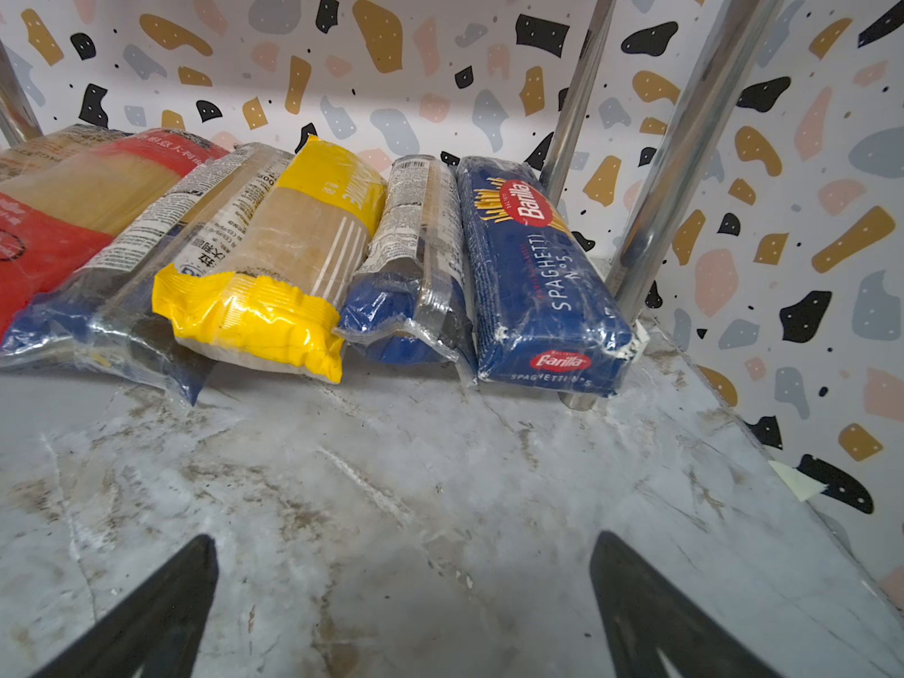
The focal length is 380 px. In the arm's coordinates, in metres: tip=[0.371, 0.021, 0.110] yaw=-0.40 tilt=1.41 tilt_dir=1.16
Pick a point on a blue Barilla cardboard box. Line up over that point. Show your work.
Blue Barilla cardboard box: at (534, 264)
Going straight down, the gripper lands: below the picture
Offset right in the picture ≈ 0.069 m
Offset up in the picture ≈ 0.135 m
Picture right, in the arm's axes = (cos(yaw), sin(yaw)) = (cos(-0.40), sin(-0.40)) = (0.921, -0.389)
Picture up, in the arm's axes = (-sin(yaw), cos(yaw)) = (0.389, 0.921)
Move = offset right * picture right + offset up * picture up = 0.069 * (0.921, -0.389) + 0.135 * (0.389, 0.921) = (0.116, 0.097) m
Target = tip + move = (0.371, 0.021) + (0.116, 0.097) = (0.487, 0.118) m
Length of the move = sqrt(0.116^2 + 0.097^2) = 0.151 m
Lined up before the move (within 0.02 m)? 0.151 >= 0.02, so no
